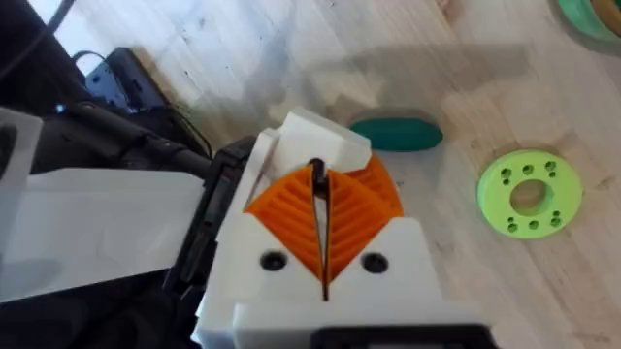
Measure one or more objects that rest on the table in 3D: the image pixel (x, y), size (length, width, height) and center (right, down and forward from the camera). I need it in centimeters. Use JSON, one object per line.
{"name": "lime green disc", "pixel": [561, 200], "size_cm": [8.9, 8.5, 2.0], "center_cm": [21.0, 1.7, 34.4]}

